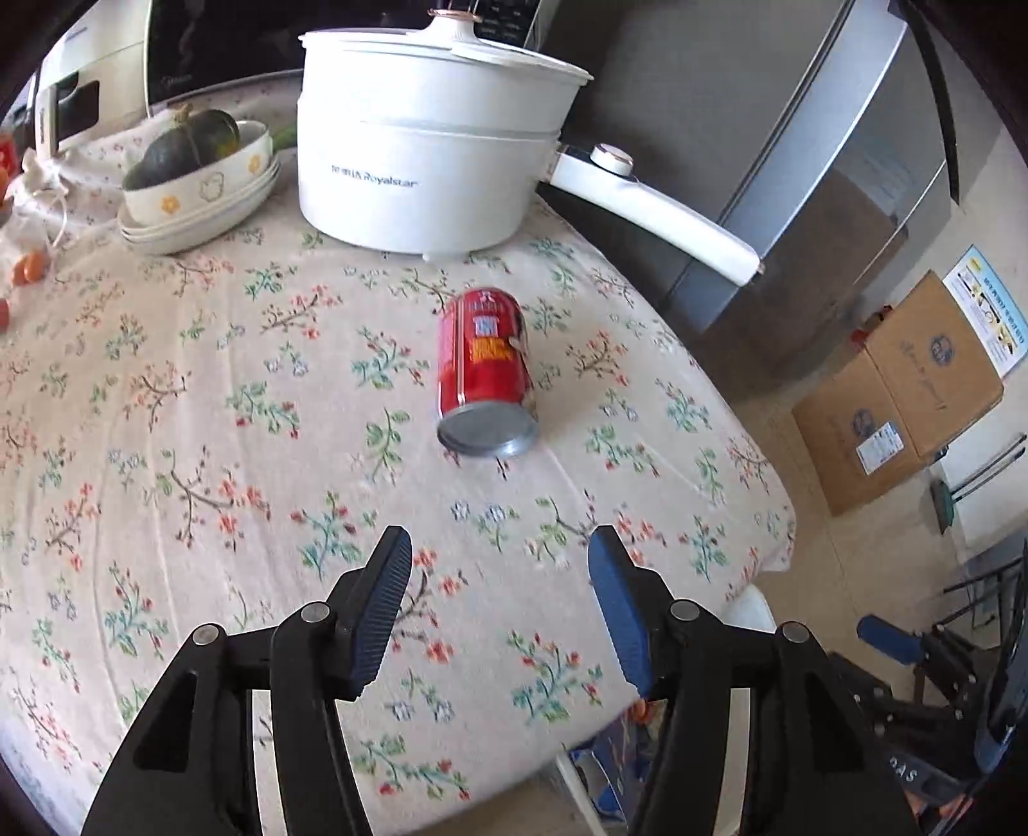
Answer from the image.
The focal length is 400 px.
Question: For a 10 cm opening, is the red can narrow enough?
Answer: yes

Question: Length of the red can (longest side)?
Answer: I make the red can about 9.6 cm.

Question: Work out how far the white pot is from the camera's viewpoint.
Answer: That's 19.2 cm.

